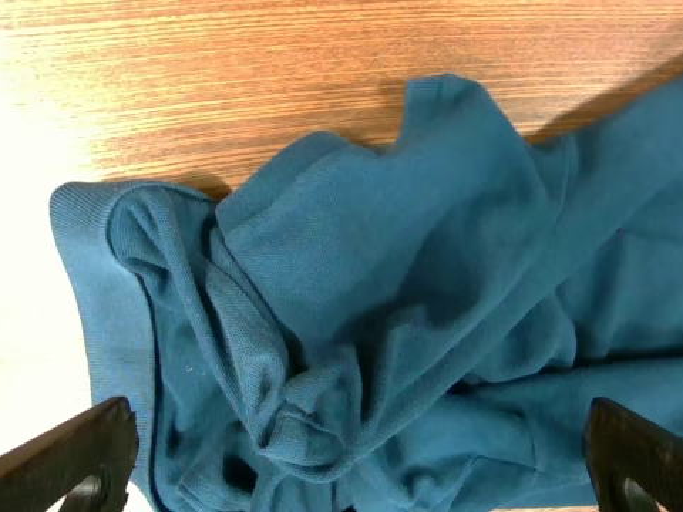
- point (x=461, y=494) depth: 25.3 centimeters
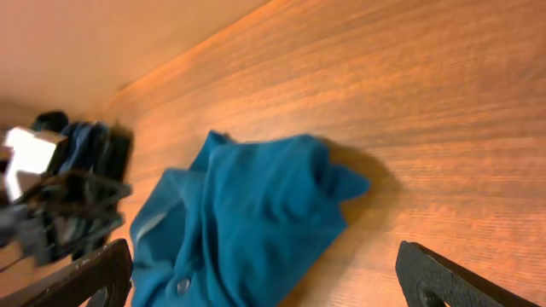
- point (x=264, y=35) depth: 37.2 centimeters
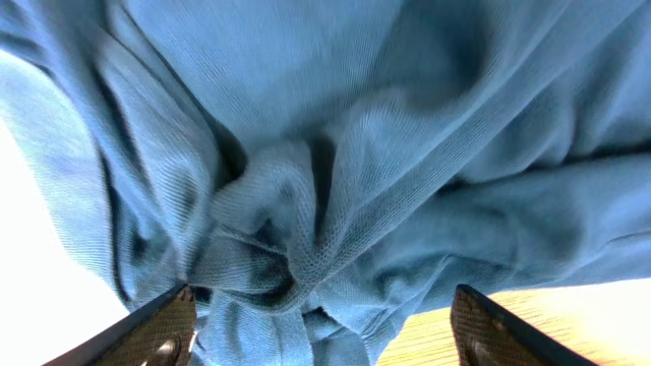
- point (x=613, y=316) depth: 29.2 centimeters
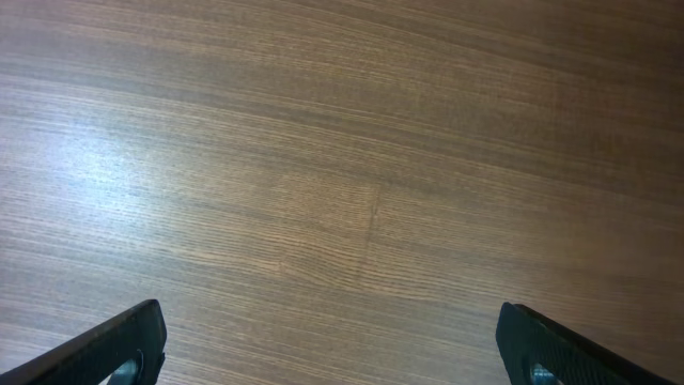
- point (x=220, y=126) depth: 34.2 centimeters
